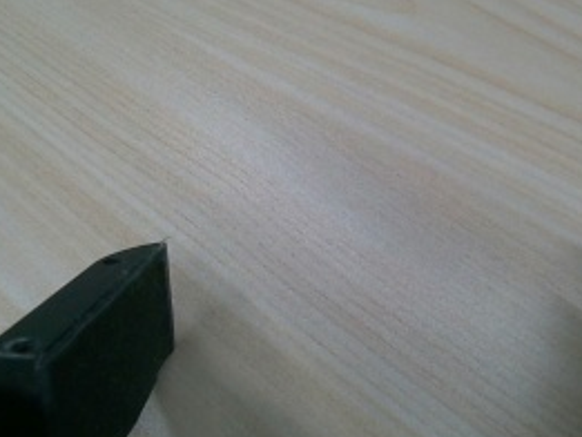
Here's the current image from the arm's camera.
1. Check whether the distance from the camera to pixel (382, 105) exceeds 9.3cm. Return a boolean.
true
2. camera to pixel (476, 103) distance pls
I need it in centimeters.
12.8
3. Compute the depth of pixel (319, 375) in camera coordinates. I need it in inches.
3.8
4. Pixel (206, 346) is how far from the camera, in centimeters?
10.2
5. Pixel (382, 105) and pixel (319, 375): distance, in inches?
2.9
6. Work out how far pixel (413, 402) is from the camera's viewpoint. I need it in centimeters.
9.2
